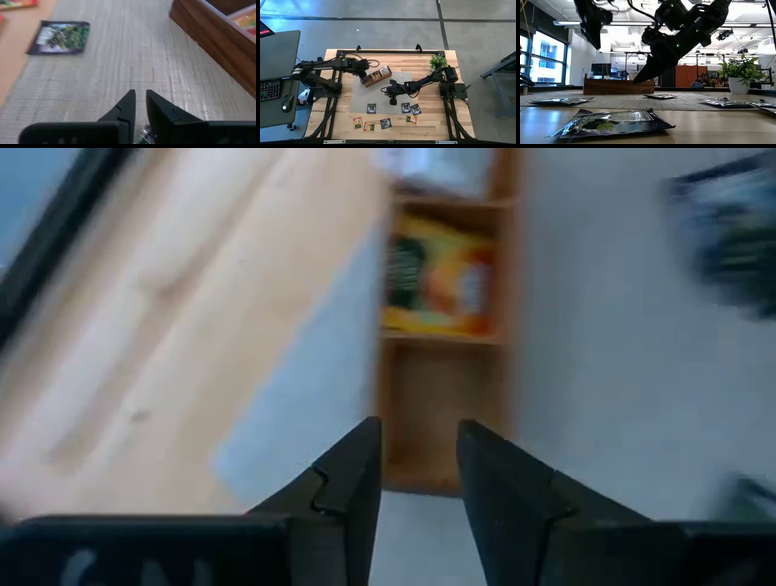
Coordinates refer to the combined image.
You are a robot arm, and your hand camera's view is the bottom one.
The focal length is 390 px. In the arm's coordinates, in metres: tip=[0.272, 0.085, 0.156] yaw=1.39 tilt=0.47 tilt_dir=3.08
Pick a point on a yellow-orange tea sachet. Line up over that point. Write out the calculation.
Yellow-orange tea sachet: pixel (439, 282)
Spot straight below the gripper: (422, 427)
Error right in the image: about 0.010 m
Error up in the image: about 0.083 m
Image right, in the arm's axes = (cos(yaw), sin(yaw)) = (cos(1.39), sin(1.39)) = (0.180, 0.984)
Image up, in the arm's axes = (-sin(yaw), cos(yaw)) = (-0.984, 0.180)
Move = error right * image right + error up * image up = 0.010 * (0.180, 0.984) + 0.083 * (-0.984, 0.180) = (-0.080, 0.025) m
New position = tip + move = (0.272, 0.085) + (-0.080, 0.025) = (0.192, 0.110) m
Length of the move = sqrt((-0.080)^2 + 0.025^2) = 0.084 m
Lined up already (within 0.02 m)? 0.084 >= 0.02, so no
